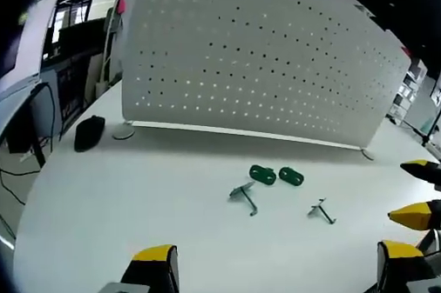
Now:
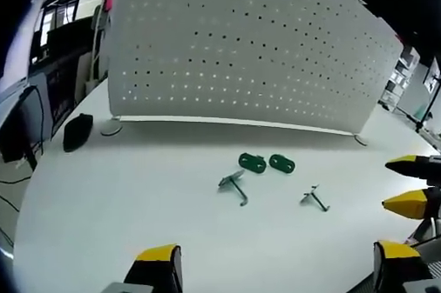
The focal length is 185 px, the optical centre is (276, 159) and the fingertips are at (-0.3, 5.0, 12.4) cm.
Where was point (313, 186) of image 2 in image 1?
[321, 199]
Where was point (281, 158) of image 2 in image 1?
[290, 171]
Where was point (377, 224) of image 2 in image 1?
[382, 236]
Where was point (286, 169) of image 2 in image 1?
[295, 181]
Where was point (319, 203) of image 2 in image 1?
[326, 215]
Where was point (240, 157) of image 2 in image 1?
[250, 169]
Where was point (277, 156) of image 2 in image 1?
[287, 168]
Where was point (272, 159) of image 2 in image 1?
[282, 171]
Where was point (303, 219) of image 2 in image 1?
[310, 231]
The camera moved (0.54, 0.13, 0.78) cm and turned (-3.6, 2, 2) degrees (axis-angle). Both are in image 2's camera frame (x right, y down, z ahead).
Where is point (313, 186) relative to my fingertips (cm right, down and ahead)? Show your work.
Same point in image 1: (321, 199)
Lens distortion: small
Without the rotation = (321, 199) rotated by (3.6, -2, -2) degrees = (315, 185)
Parallax in x = 315 - 313 = 2 px, too small to triangulate
Depth ~ 29.4 cm
Right of the camera ~ 6.1 cm
Down from the camera ~ 4.3 cm
From the fingertips = (right, down, depth) - fingertips = (6.1, 4.3, 29.4) - (-0.3, 5.0, 12.4) = (6.4, -0.7, 17.0) cm
If I closed now, would that point be between the fingertips? no
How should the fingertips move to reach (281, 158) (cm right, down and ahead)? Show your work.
Same point in image 1: (290, 171)
Lens distortion: small
Without the rotation = (290, 171) rotated by (3.6, -2, -2) degrees = (284, 159)
Parallax in x = 284 - 281 = 3 px, too small to triangulate
Depth ~ 31.0 cm
Right of the camera = (x - centre x) * depth / focal length = (281 - 276) * 31.0 / 185 = 0.8 cm
Down from the camera = (y - centre y) * depth / focal length = (158 - 159) * 31.0 / 185 = -0.2 cm
From the fingertips = (right, down, depth) - fingertips = (0.8, -0.2, 31.0) - (-0.3, 5.0, 12.4) = (1.1, -5.2, 18.6) cm
If I closed now, would that point be between the fingertips? no
